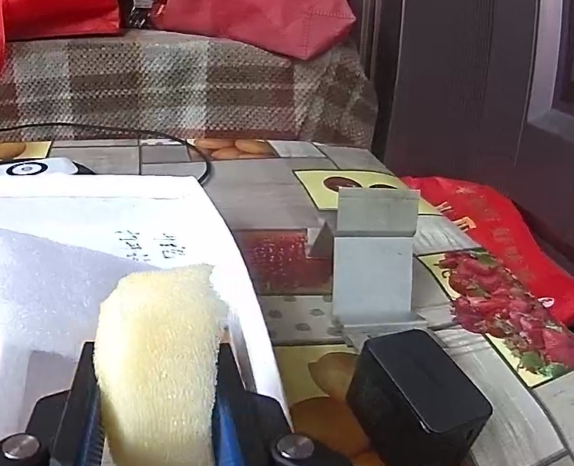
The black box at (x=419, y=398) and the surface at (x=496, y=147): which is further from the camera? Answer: the surface at (x=496, y=147)
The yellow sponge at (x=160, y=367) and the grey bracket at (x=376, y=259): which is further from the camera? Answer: the grey bracket
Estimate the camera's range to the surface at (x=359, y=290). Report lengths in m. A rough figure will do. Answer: roughly 0.29 meters
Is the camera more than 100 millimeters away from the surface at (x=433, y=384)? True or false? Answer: true
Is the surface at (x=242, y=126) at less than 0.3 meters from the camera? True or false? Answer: false
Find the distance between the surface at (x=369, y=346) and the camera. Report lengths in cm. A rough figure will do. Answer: roughly 21 centimeters
